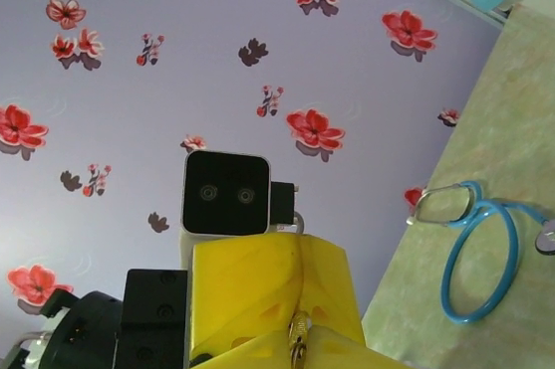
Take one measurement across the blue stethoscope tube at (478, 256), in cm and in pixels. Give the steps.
Actual size ≈ 14.4 cm
Edge pixels: (450, 319), (503, 202)
Apparent size = sqrt((503 - 450)^2 + (319 - 202)^2) = 128 px
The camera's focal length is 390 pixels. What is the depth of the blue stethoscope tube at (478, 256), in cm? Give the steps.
Distance = focal length * actual size / apparent size = 390 * 14.4 / 128 = 43.9 cm
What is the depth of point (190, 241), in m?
0.186
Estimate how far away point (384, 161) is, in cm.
76.6
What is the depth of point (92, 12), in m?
0.729
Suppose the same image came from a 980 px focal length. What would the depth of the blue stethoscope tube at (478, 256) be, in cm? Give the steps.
Distance = focal length * actual size / apparent size = 980 * 14.4 / 128 = 110.2 cm
